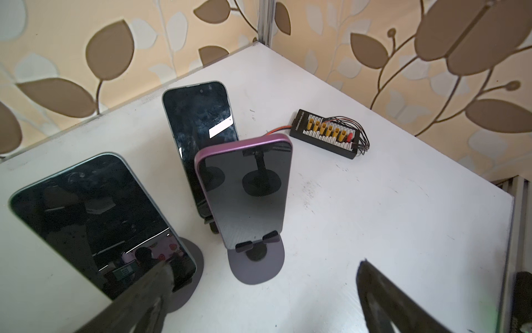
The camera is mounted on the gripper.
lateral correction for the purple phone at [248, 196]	left
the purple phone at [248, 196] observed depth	16.1 centimeters
